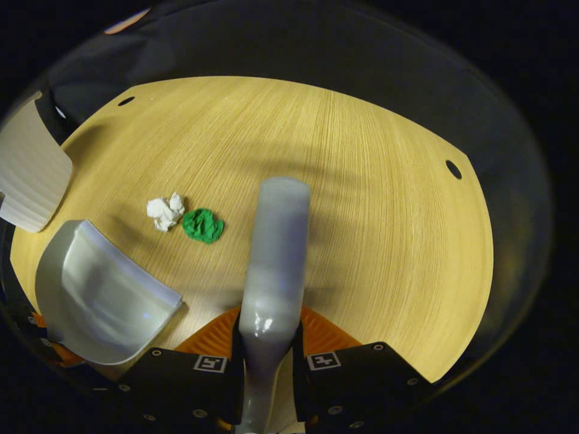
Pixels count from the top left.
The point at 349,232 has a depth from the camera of 7.8in.
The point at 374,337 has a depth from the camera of 6.1in.
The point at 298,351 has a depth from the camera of 3.1in.
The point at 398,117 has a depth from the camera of 12.9in.
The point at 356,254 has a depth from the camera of 7.5in.
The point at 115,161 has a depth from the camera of 7.6in.
